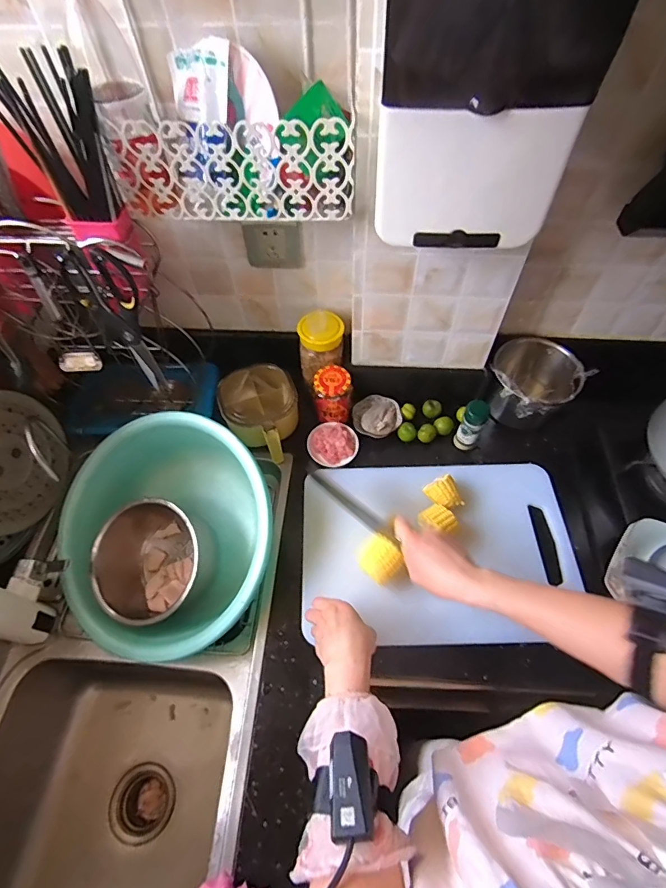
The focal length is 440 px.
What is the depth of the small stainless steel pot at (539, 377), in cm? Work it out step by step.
Endpoints: (492, 374), (588, 374)
Physical span ≈ 18.4 cm
Span in pixels = 588 - 492 = 96 px
Depth = focal length × physical span / span in pixels = 440 × 18.4 / 96 = 84.3 cm
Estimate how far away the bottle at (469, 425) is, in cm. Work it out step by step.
Endpoints: (482, 400), (462, 451)
Physical span ≈ 10.0 cm
Span in pixels = √((482 - 462)² + (451 - 400)²) = 55 px
Depth = focal length × physical span / span in pixels = 440 × 10.0 / 55 = 80.0 cm
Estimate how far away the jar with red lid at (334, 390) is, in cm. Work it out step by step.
Endpoints: (331, 364), (331, 422)
Physical span ≈ 10.9 cm
Span in pixels = 422 - 364 = 58 px
Depth = focal length × physical span / span in pixels = 440 × 10.9 / 58 = 82.7 cm
